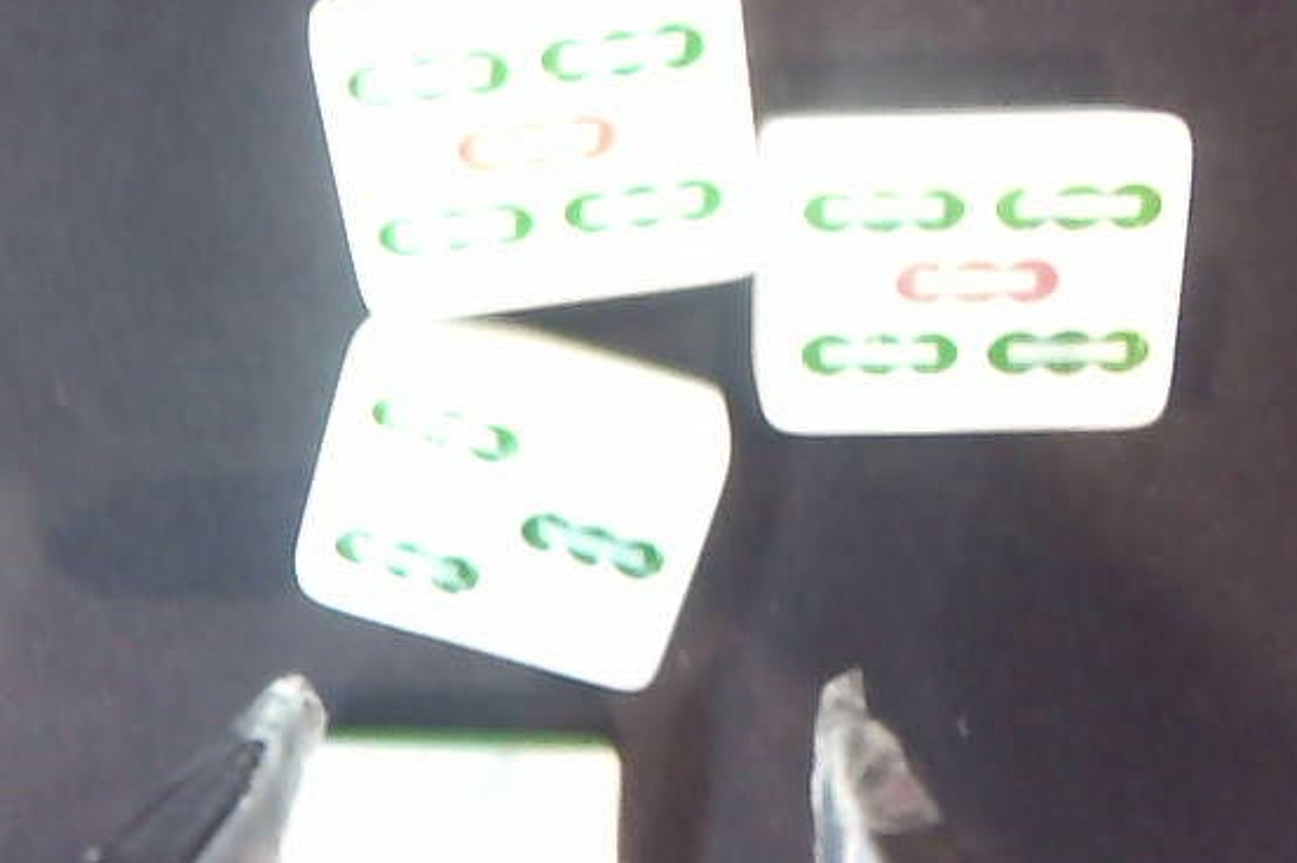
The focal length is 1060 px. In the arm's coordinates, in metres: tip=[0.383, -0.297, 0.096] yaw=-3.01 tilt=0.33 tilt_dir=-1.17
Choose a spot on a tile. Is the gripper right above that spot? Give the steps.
Tile: at (463, 810)
Where the gripper would land: (606, 580)
Gap right in the image ≈ -0.021 m
Gap up in the image ≈ -0.041 m
Image right, in the arm's axes = (cos(yaw), sin(yaw)) = (cos(-3.01), sin(-3.01)) = (-0.991, -0.131)
Image up, in the arm's axes = (-sin(yaw), cos(yaw)) = (0.131, -0.991)
Move = gap right × image right + gap up × image up = -0.021 × (-0.991, -0.131) + (-0.041) × (0.131, -0.991) = (0.015, 0.043) m
Target = tip + move = (0.383, -0.297) + (0.015, 0.043) = (0.398, -0.254) m
Length of the move = √(0.015² + 0.043²) = 0.046 m
Lined up (within 0.02 m)? 0.046 ≥ 0.02, so no
